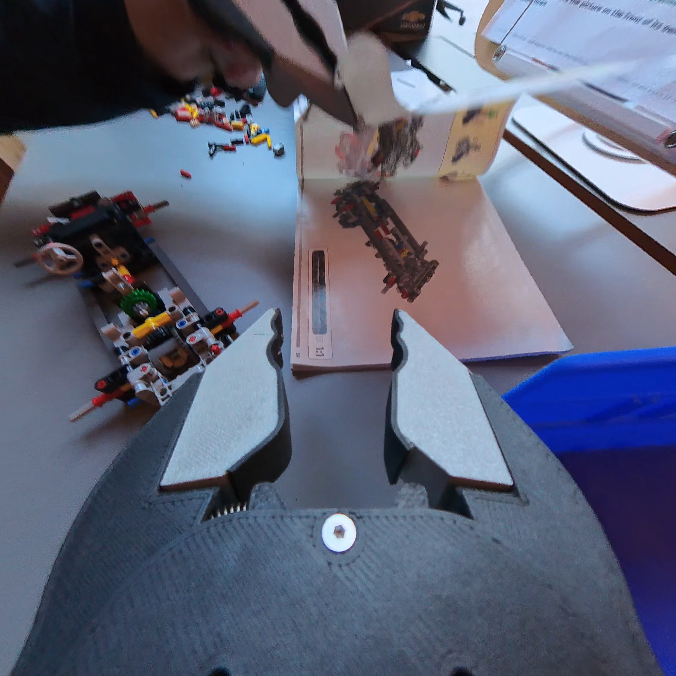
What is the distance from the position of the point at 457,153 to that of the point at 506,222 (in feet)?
0.271

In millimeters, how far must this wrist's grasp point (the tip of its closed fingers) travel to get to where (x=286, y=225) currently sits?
169

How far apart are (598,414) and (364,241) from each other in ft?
0.671

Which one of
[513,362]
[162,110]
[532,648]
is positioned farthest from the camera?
[162,110]

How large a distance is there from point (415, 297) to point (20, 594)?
0.285 metres

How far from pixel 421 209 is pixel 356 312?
0.141 m

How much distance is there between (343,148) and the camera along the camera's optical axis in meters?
0.275

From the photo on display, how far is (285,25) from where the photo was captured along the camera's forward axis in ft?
0.571

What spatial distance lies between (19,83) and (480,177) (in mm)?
421

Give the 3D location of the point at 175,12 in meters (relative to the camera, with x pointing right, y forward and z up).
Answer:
(-0.110, 0.193, 0.221)

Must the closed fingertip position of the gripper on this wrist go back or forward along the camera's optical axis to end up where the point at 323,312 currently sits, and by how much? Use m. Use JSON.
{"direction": "forward", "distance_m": 0.070}

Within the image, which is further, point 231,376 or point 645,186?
point 645,186

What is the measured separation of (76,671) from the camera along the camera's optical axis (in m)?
0.036

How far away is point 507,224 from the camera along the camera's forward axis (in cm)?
27.0

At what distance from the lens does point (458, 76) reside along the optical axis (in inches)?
17.78

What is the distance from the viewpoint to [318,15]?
7.06 inches

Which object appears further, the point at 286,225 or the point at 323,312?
the point at 286,225

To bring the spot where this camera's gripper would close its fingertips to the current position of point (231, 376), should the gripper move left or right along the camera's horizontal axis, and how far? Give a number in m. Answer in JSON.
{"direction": "left", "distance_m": 0.034}

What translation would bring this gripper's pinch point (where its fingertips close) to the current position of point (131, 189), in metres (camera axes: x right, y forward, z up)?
(-0.233, 0.168, 0.154)

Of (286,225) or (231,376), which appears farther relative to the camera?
(286,225)

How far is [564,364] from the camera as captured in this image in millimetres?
88

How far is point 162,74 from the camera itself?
0.762ft

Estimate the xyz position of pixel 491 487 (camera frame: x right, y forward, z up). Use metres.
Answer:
(0.033, 0.061, -0.032)

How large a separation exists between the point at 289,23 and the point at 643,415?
0.284 metres

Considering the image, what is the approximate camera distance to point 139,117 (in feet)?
1.350

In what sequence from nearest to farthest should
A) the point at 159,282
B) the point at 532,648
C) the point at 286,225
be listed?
the point at 532,648, the point at 159,282, the point at 286,225

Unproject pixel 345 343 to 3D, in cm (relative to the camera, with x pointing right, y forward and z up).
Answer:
(0.6, 20.7, -0.4)
